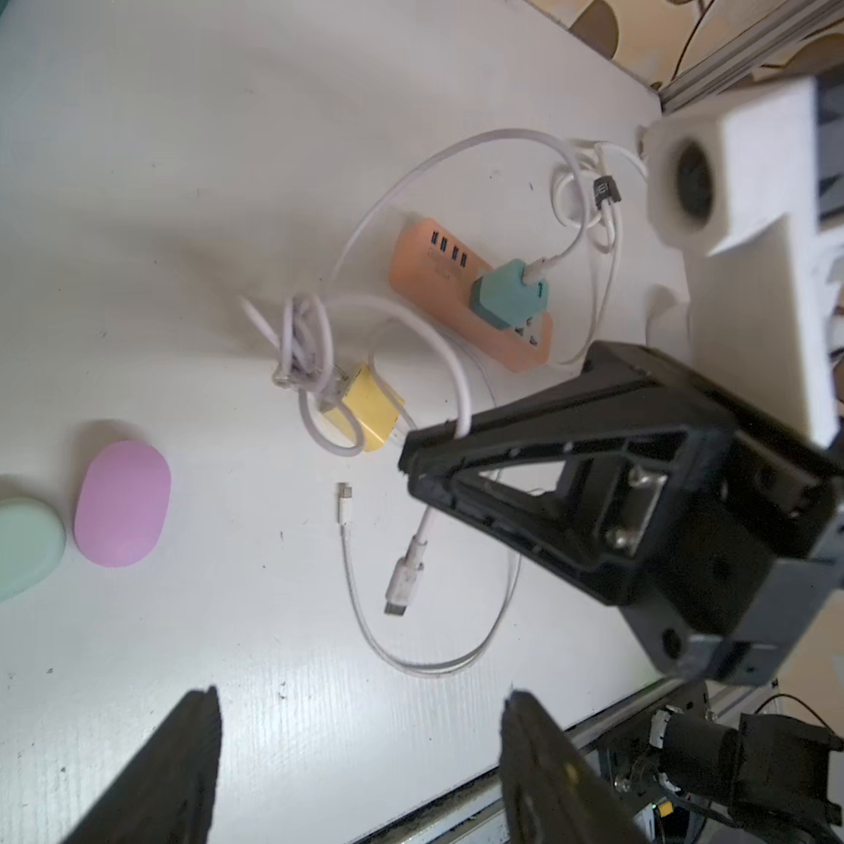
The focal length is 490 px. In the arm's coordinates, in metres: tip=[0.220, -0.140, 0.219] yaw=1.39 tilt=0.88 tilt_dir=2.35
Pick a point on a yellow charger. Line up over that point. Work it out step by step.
Yellow charger: at (372, 407)
Spot straight below the gripper: (141, 613)
Error right in the picture: about 0.126 m
Error up in the picture: about 0.119 m
Picture right, in the arm's axes = (cos(yaw), sin(yaw)) = (cos(1.39), sin(1.39)) = (0.180, 0.984)
Picture up, in the arm's axes = (-sin(yaw), cos(yaw)) = (-0.984, 0.180)
Move = error right * picture right + error up * picture up = 0.126 * (0.180, 0.984) + 0.119 * (-0.984, 0.180) = (-0.094, 0.145) m
New position = tip + move = (0.220, -0.140) + (-0.094, 0.145) = (0.126, 0.005) m
Distance to move = sqrt((-0.094)^2 + 0.145^2) = 0.173 m
Lined up already (within 0.02 m)? 0.173 >= 0.02, so no
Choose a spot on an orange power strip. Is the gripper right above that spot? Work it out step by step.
Orange power strip: at (427, 262)
Spot straight below the gripper: (141, 613)
Error right in the picture: about 0.173 m
Error up in the picture: about 0.229 m
Picture right, in the arm's axes = (cos(yaw), sin(yaw)) = (cos(1.39), sin(1.39)) = (0.180, 0.984)
Picture up, in the arm's axes = (-sin(yaw), cos(yaw)) = (-0.984, 0.180)
Move = error right * picture right + error up * picture up = 0.173 * (0.180, 0.984) + 0.229 * (-0.984, 0.180) = (-0.194, 0.211) m
New position = tip + move = (0.220, -0.140) + (-0.194, 0.211) = (0.026, 0.071) m
Distance to move = sqrt((-0.194)^2 + 0.211^2) = 0.287 m
Lined up (within 0.02 m)? 0.287 >= 0.02, so no
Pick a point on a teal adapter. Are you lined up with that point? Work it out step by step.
Teal adapter: at (508, 295)
Spot straight below the gripper: (141, 613)
Error right in the picture: about 0.220 m
Error up in the picture: about 0.203 m
Picture right, in the arm's axes = (cos(yaw), sin(yaw)) = (cos(1.39), sin(1.39)) = (0.180, 0.984)
Picture up, in the arm's axes = (-sin(yaw), cos(yaw)) = (-0.984, 0.180)
Move = error right * picture right + error up * picture up = 0.220 * (0.180, 0.984) + 0.203 * (-0.984, 0.180) = (-0.160, 0.253) m
New position = tip + move = (0.220, -0.140) + (-0.160, 0.253) = (0.060, 0.113) m
Distance to move = sqrt((-0.160)^2 + 0.253^2) = 0.299 m
Lined up (within 0.02 m)? 0.299 >= 0.02, so no
